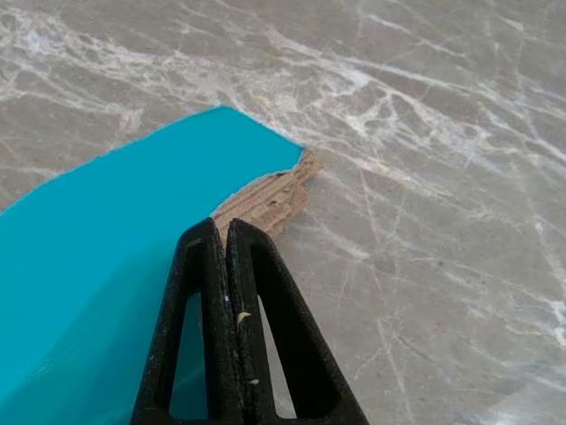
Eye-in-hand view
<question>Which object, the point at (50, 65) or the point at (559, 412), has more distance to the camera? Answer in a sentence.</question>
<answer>Between the point at (559, 412) and the point at (50, 65), the one that lies farther from the camera is the point at (50, 65).</answer>
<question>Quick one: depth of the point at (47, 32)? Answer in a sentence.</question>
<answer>Seen from the camera, the point at (47, 32) lies at a depth of 17.9 cm.</answer>
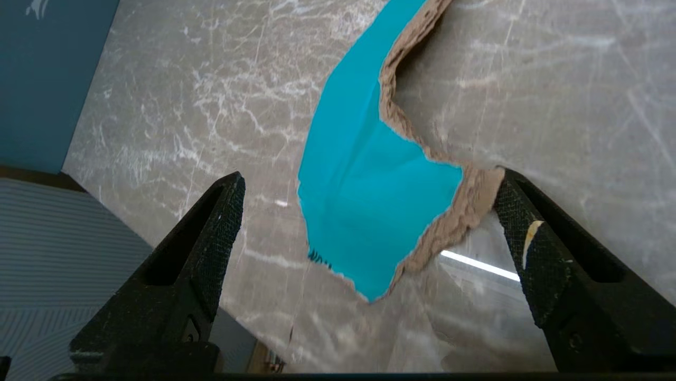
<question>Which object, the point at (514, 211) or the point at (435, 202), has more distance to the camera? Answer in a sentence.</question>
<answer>Between the point at (435, 202) and the point at (514, 211), the one that lies farther from the camera is the point at (435, 202).</answer>
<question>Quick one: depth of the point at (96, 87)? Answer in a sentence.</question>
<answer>Seen from the camera, the point at (96, 87) lies at a depth of 53.4 cm.</answer>
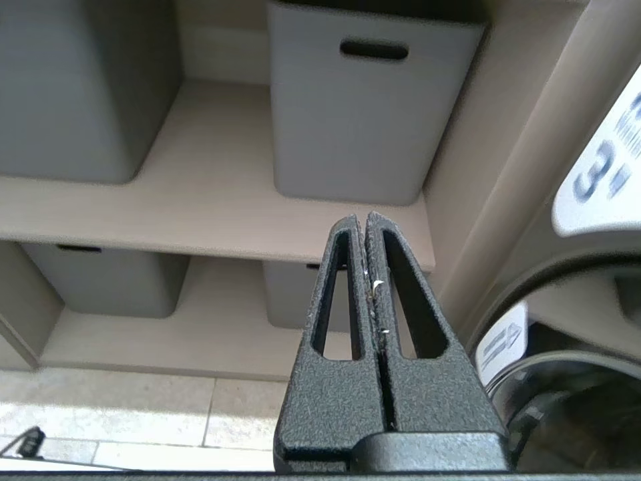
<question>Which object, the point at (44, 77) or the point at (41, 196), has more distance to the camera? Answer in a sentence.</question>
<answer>Between the point at (41, 196) and the point at (44, 77), the one that lies farther from the camera is the point at (41, 196).</answer>
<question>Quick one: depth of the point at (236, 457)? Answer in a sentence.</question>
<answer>Seen from the camera, the point at (236, 457) lies at a depth of 83.4 cm.</answer>
